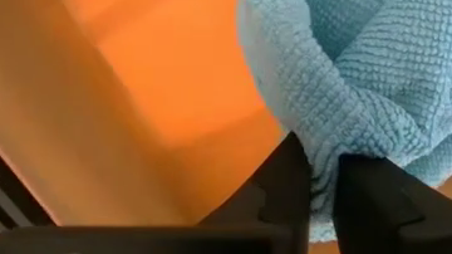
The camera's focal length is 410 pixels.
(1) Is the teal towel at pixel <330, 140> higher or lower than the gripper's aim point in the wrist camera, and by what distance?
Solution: 0.013 meters up
